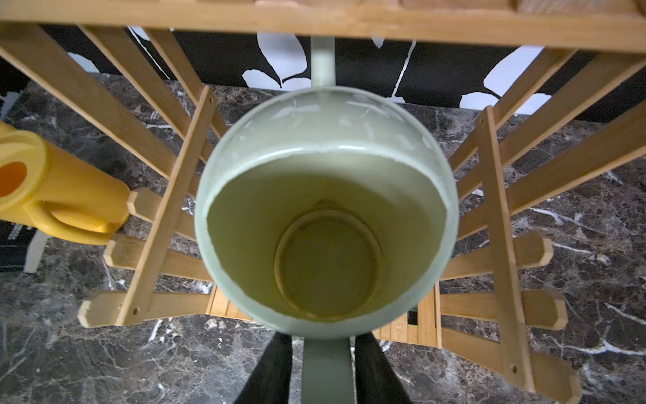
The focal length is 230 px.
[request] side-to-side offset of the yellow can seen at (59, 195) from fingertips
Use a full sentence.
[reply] The TCP must translate sideways to align with the yellow can seen at (59, 195), by 29.7 centimetres left.
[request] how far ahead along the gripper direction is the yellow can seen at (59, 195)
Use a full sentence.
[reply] Depth-wise, along the approach, the yellow can seen at (59, 195) lies in front of the fingers by 16.9 centimetres.
